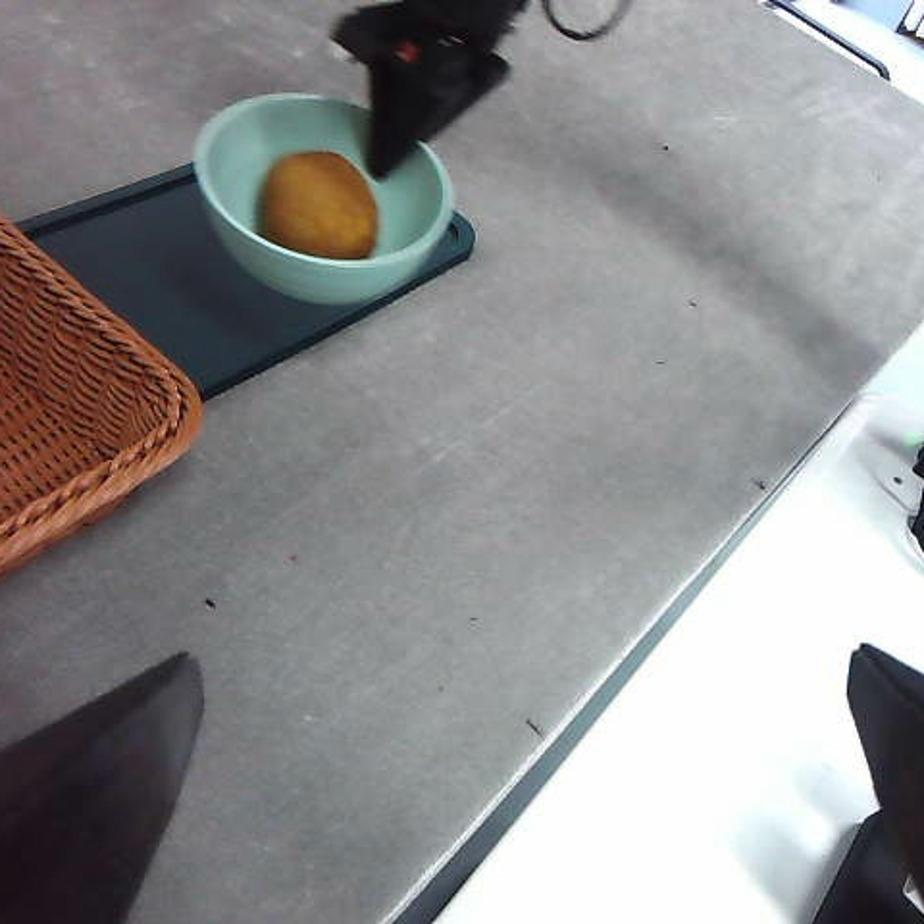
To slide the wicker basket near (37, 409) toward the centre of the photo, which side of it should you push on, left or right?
left
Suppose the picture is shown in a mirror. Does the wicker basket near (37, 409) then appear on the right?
yes
